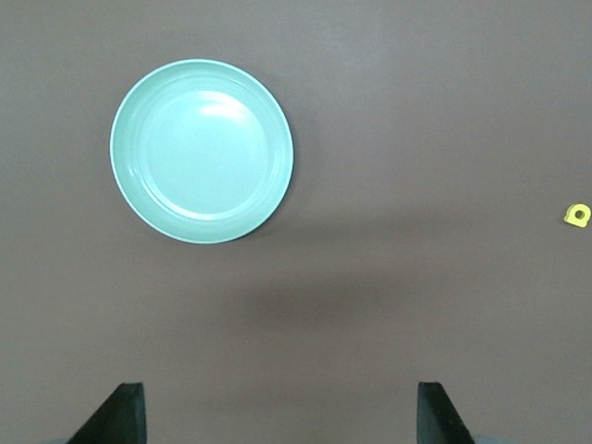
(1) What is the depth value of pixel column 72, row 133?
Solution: 52.7 cm.
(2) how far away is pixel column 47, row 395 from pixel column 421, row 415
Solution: 59.5 cm.
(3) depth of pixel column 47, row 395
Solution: 59.3 cm.
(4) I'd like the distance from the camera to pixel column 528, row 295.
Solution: 54.3 cm.
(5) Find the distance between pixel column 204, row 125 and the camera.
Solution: 51.4 cm.
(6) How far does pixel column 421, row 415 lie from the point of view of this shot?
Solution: 14.1 cm.
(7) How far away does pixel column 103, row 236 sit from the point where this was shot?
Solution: 54.9 cm.
